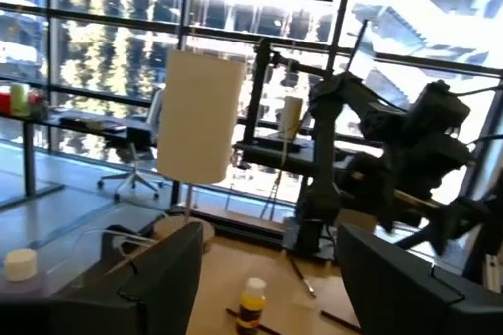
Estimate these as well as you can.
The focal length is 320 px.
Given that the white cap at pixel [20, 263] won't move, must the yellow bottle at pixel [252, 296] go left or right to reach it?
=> Left
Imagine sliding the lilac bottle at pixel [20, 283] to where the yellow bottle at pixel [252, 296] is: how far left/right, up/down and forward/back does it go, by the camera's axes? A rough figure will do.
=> 24 cm to the right, 7 cm down, 14 cm forward
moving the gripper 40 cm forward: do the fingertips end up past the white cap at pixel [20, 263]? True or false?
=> True
